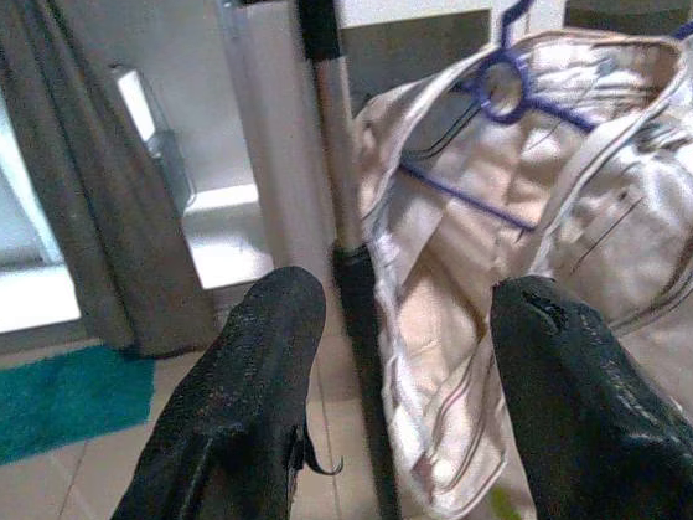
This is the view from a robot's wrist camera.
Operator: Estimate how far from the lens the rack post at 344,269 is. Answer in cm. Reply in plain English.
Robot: Looks like 33.6 cm.
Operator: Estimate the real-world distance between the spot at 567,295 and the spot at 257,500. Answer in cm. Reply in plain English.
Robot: ~5.7 cm
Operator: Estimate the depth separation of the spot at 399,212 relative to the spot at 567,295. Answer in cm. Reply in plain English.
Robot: Just about 27.2 cm.
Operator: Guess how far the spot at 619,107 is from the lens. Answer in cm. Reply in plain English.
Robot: 27.3 cm from the camera.
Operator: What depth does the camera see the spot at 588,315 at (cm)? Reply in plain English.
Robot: The spot at 588,315 sits about 7.7 cm away.
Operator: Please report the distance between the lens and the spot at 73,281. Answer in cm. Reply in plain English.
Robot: Estimated at 113.0 cm.
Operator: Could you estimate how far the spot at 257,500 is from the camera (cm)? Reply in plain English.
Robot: It's roughly 6.7 cm from the lens.
